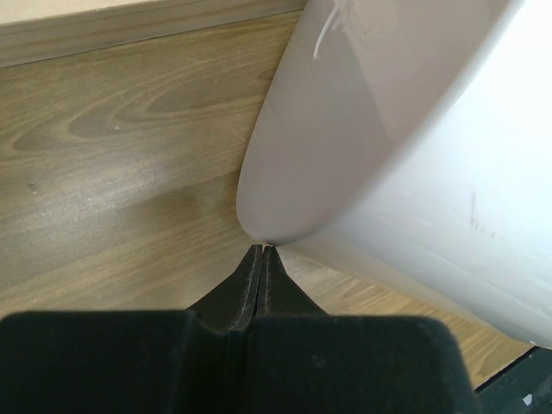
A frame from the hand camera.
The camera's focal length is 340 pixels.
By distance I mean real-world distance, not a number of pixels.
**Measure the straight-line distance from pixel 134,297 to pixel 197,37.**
About 21.3 centimeters apart.

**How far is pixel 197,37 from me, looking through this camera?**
Depth: 27.0 centimeters.

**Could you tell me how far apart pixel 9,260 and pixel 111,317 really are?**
It comes to 26.2 centimeters.

